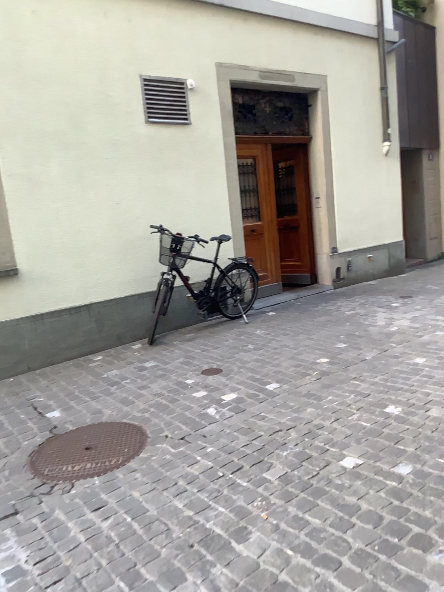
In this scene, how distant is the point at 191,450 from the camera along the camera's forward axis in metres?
2.84

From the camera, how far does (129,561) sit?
1964mm

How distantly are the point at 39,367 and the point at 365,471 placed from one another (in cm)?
339

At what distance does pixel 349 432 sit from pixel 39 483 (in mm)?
1749

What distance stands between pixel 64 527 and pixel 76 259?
10.3 ft

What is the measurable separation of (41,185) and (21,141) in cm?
43

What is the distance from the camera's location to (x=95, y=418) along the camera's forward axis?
3.46 m

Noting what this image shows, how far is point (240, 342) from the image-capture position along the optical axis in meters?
4.91

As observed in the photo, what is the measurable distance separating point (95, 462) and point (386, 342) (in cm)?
279

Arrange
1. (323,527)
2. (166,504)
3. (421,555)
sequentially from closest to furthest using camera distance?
1. (421,555)
2. (323,527)
3. (166,504)

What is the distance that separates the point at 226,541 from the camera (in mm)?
2000

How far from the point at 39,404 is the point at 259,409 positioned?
67.9 inches

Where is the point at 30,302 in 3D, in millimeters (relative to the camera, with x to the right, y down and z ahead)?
(-1821, 128, 4691)

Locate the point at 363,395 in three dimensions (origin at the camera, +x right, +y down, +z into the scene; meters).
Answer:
(0.96, 0.72, 3.32)

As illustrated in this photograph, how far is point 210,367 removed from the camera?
4258 mm

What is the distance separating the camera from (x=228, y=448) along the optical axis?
9.19ft

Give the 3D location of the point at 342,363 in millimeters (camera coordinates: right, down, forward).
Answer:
(1000, 607, 4055)

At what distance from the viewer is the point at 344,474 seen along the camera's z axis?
2367mm

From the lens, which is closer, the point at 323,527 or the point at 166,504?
the point at 323,527

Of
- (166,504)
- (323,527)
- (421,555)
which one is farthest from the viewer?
(166,504)

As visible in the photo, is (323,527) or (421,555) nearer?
(421,555)

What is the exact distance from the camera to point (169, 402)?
3.62 m
